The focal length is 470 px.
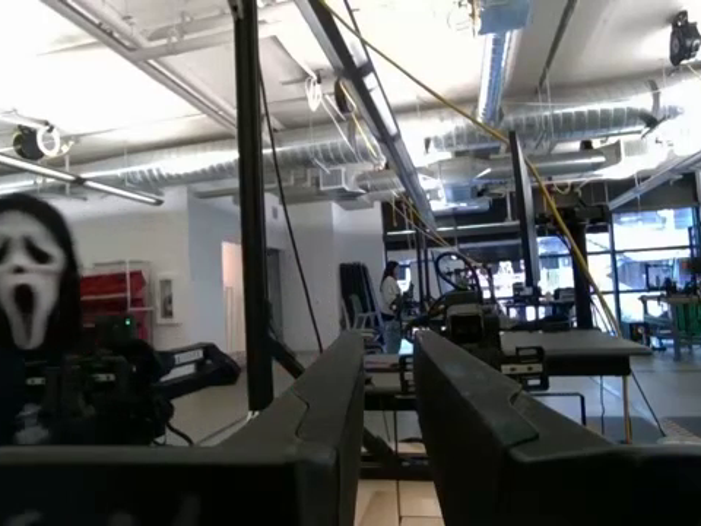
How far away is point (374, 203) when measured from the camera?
18.059 ft

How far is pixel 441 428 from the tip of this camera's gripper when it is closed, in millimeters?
29

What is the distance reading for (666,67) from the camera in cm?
390.9

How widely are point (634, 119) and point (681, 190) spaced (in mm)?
1892

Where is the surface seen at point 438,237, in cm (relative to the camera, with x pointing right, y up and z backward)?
(94.5, 27.2, -509.0)

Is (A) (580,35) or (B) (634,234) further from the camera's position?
(B) (634,234)

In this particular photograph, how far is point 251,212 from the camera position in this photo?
79.7cm

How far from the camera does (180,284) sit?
206.93 inches

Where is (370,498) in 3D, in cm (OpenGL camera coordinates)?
(2.8, -34.0, -67.9)

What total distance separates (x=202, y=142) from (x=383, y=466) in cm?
430.4

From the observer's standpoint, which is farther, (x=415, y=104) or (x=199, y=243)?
(x=199, y=243)

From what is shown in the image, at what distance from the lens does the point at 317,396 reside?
72mm

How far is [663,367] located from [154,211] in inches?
239.75

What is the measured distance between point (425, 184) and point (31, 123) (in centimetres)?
373.3

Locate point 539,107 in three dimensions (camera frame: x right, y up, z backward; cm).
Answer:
(162.6, 133.7, -407.0)

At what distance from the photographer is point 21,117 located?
3828 millimetres

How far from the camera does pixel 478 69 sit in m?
3.726

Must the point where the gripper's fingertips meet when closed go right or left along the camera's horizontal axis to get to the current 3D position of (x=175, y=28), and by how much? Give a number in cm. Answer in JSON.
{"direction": "left", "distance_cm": 105.8}

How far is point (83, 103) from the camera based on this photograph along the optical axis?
3.722m

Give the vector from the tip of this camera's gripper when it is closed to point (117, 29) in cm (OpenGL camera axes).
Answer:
(-136.8, 137.6, -263.0)

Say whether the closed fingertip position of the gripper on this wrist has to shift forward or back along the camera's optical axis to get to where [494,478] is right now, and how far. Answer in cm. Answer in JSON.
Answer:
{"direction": "back", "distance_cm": 4.7}

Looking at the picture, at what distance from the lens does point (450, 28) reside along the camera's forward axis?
316.0 cm

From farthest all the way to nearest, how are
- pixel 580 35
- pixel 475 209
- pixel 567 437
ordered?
1. pixel 475 209
2. pixel 580 35
3. pixel 567 437

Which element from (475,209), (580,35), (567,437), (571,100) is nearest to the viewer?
(567,437)

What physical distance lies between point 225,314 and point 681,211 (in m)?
5.398

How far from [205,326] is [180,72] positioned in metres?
2.845
